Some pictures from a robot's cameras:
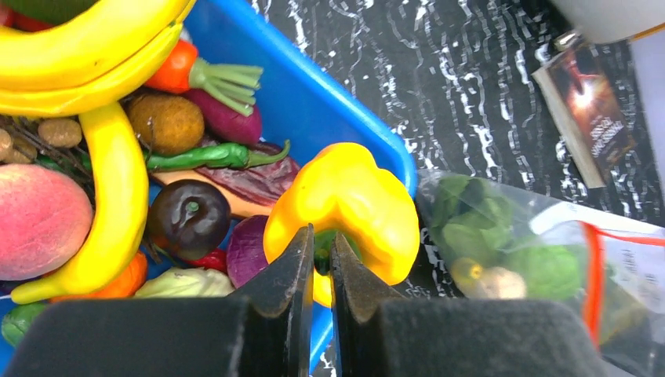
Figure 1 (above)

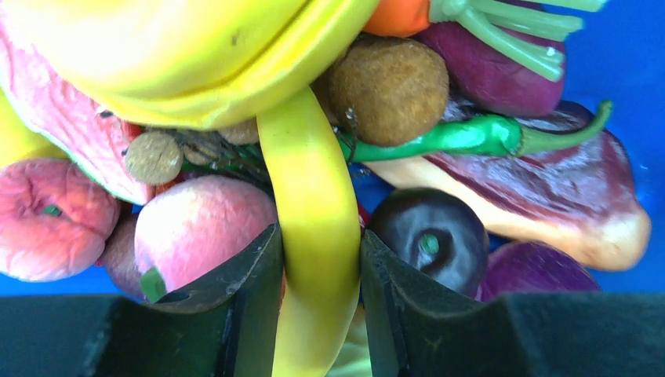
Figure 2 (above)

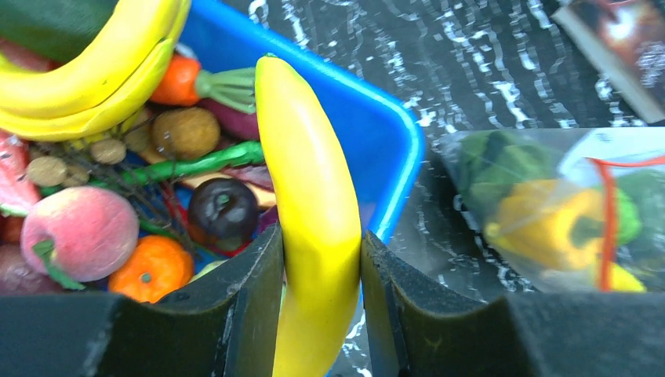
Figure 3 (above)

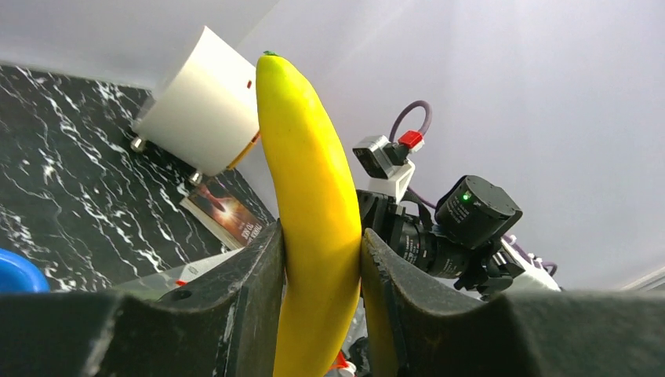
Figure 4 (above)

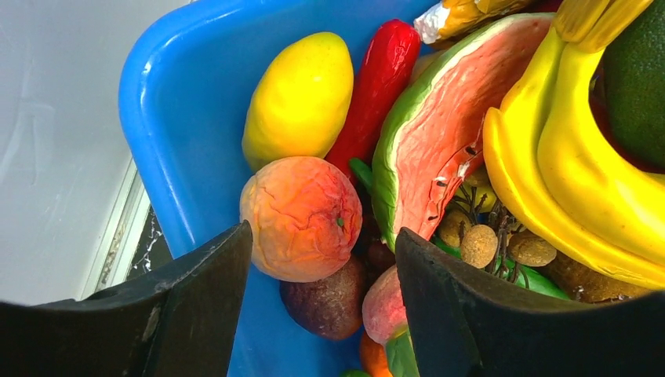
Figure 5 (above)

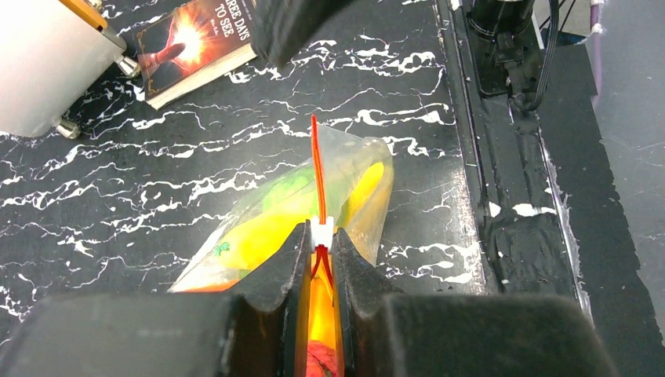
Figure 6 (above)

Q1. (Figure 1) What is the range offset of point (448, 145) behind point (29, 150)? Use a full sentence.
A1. The offset in depth of point (448, 145) relative to point (29, 150) is 223mm.

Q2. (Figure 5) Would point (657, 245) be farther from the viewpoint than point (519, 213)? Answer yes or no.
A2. no

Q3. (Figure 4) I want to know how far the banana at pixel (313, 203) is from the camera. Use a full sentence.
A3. The picture puts the banana at pixel (313, 203) at a depth of 125mm.

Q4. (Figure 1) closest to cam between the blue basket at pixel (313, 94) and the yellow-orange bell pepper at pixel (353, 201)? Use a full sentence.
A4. Of the blue basket at pixel (313, 94) and the yellow-orange bell pepper at pixel (353, 201), the lower depth value goes to the yellow-orange bell pepper.

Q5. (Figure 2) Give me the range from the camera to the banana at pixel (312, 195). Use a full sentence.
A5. Looking through the camera, the banana at pixel (312, 195) is about 121mm away.

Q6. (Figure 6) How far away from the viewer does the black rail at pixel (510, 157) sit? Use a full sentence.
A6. Relative to the camera, the black rail at pixel (510, 157) sits at a depth of 355mm.

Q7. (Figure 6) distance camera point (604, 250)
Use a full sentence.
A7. The picture puts point (604, 250) at a depth of 312mm.

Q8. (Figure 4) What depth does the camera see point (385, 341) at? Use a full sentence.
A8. The camera is separated from point (385, 341) by 80mm.

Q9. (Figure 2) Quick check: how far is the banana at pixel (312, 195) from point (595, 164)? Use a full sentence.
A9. From the banana at pixel (312, 195) to point (595, 164) it is 156mm.

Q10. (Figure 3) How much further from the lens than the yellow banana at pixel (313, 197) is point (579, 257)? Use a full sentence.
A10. The depth of point (579, 257) minus the depth of the yellow banana at pixel (313, 197) comes out to 123mm.

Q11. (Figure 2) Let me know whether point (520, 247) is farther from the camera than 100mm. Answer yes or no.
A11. yes

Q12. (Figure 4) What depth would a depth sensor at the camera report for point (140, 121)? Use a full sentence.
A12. The distance between the camera and point (140, 121) comes out to 582mm.

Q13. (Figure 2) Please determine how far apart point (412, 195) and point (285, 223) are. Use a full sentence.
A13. The distance from point (412, 195) to point (285, 223) is 64mm.

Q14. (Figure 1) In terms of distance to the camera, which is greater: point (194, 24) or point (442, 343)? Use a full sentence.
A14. For point (194, 24) versus point (442, 343), the deeper object is point (194, 24).

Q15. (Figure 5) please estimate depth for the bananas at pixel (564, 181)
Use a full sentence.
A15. Along the camera's viewing axis, the bananas at pixel (564, 181) is 127mm out.

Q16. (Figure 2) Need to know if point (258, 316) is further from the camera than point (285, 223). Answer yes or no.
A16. no

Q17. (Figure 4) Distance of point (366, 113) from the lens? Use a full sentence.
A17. From the lens, point (366, 113) is about 834mm away.

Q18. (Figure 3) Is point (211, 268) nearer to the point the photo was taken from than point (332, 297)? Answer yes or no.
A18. no

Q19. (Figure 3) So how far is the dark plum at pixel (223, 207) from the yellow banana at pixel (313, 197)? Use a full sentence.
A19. Between the dark plum at pixel (223, 207) and the yellow banana at pixel (313, 197), the distance is 179mm.

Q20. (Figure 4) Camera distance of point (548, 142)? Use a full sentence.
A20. From the lens, point (548, 142) is about 723mm away.

